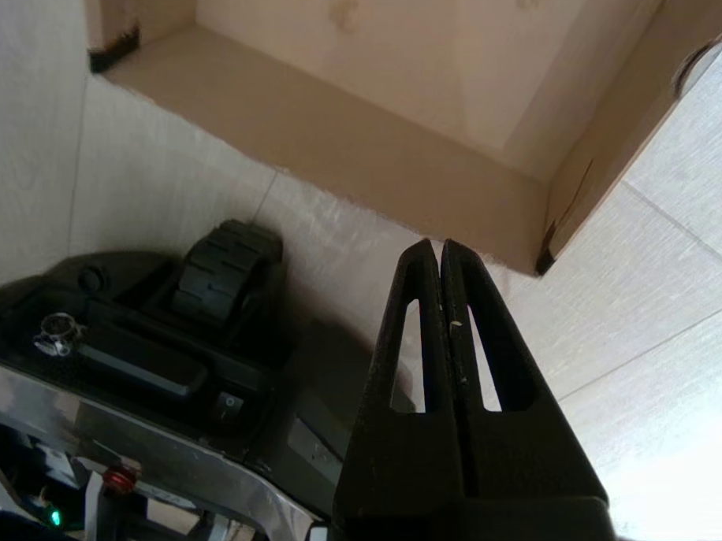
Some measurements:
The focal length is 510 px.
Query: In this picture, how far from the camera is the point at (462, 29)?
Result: Approximately 13.9 in.
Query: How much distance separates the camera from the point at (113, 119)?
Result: Estimated at 20.6 in.
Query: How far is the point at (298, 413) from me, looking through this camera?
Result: Depth: 15.8 in.
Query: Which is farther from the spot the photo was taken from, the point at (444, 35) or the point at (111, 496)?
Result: The point at (111, 496), by depth.
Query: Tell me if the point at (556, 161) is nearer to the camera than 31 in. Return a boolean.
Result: true
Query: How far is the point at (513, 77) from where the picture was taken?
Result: The depth is 14.3 in.
